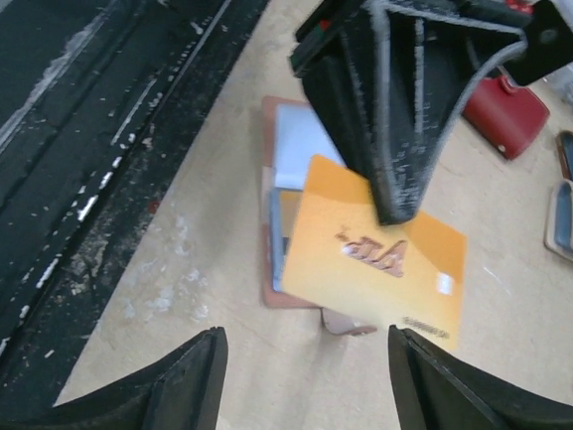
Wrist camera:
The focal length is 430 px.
Tearing strips off a print of this image starting at its top, which of the gold card at column 376, row 253 or the silvery grey card at column 302, row 144 is torn away first?
Answer: the silvery grey card
Comparing closeness to the camera, which of these claims is a mistake: the gold card at column 376, row 253 is nearer or the silvery grey card at column 302, row 144 is nearer?
Answer: the silvery grey card is nearer
Consider two claims. First: the gold card at column 376, row 253 is farther from the lens than the silvery grey card at column 302, row 144. Second: the silvery grey card at column 302, row 144 is farther from the lens than the gold card at column 376, row 253. Which one is correct, the first claim or the second claim?
Answer: the second claim
